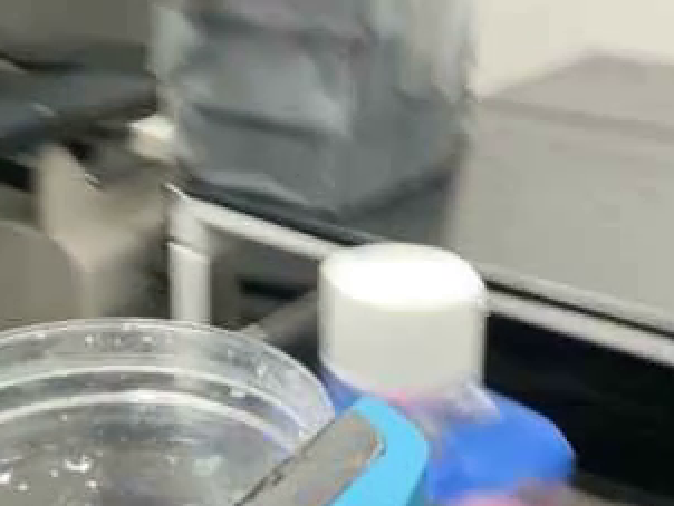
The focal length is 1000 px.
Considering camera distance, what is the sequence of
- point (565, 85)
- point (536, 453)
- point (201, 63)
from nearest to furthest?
1. point (536, 453)
2. point (201, 63)
3. point (565, 85)

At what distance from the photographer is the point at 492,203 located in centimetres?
44.0

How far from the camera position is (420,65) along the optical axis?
0.418 m

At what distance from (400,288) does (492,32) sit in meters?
0.766

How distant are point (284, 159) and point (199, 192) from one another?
0.044m

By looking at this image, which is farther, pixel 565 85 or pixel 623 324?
pixel 565 85

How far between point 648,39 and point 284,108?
23.13 inches

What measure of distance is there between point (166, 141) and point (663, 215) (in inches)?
8.96

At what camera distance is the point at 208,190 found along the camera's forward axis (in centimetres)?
43.2

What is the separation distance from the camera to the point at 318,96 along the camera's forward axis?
15.57 inches

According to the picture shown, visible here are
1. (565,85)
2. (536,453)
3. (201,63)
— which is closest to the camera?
(536,453)

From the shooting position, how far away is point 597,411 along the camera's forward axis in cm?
57.2

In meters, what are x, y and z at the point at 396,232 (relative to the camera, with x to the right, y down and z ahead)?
(0.023, -0.008, 0.398)

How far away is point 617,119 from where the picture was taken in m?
0.625

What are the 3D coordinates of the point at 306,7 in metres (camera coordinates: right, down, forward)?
(-0.011, -0.092, 0.386)

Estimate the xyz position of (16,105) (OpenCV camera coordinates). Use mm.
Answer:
(-146, -67, 472)

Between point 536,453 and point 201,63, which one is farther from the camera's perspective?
point 201,63

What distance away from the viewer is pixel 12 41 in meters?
0.606

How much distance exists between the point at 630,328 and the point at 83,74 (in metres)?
0.331

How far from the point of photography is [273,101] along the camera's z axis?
40.6 centimetres

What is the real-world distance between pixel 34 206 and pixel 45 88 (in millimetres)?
59

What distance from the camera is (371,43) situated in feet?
1.262
